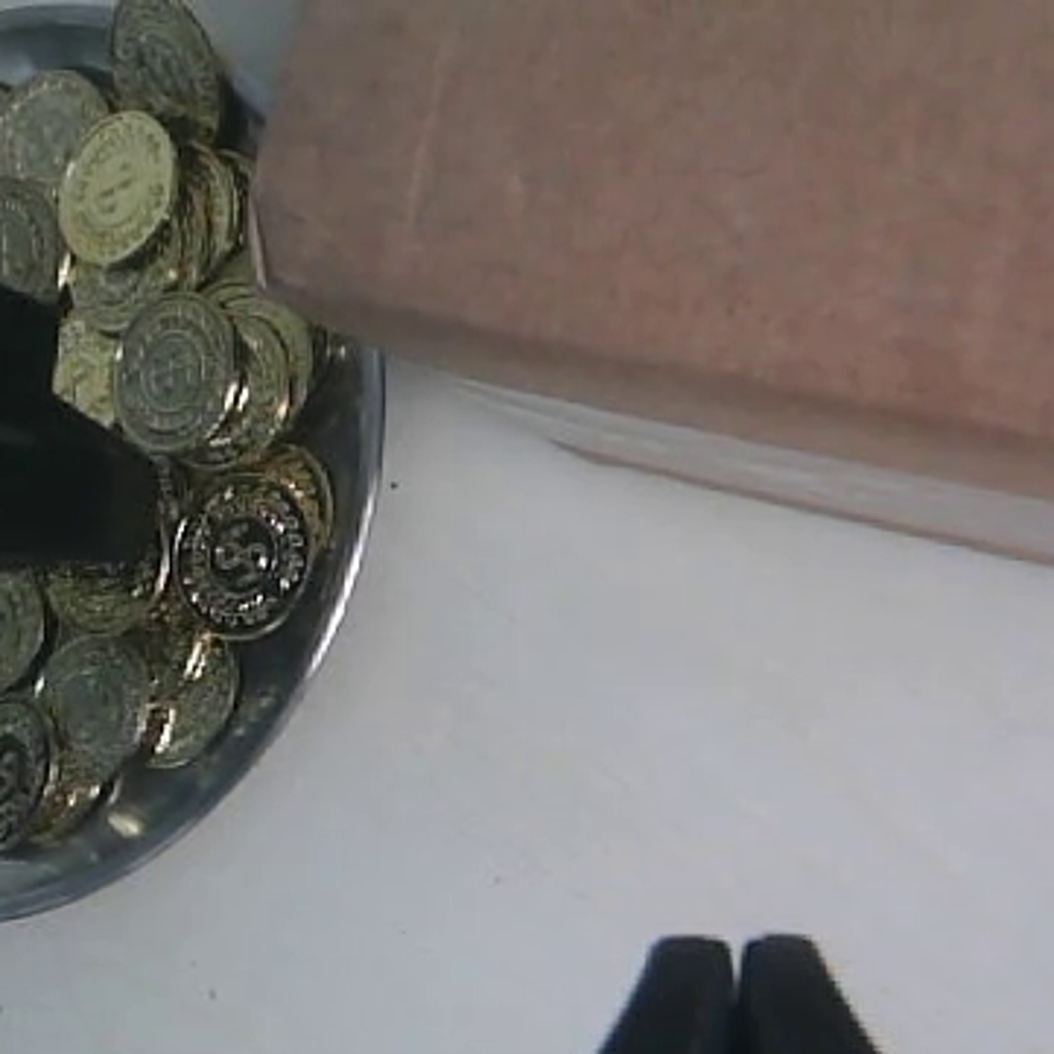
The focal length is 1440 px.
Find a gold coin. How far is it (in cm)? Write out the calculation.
Pixel: (121, 188)
Opposite edges: (84, 260), (155, 119)
Size in pixels = sqrt((155 - 84)**2 + (260 - 119)**2) = 158 px
Real size ~ 3.4 cm
Depth = focal length * real size / size in pixels = 1440 * 3.4 / 158 = 31.0 cm
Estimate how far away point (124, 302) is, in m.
0.32
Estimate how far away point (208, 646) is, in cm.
29.6
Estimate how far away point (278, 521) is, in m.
0.29
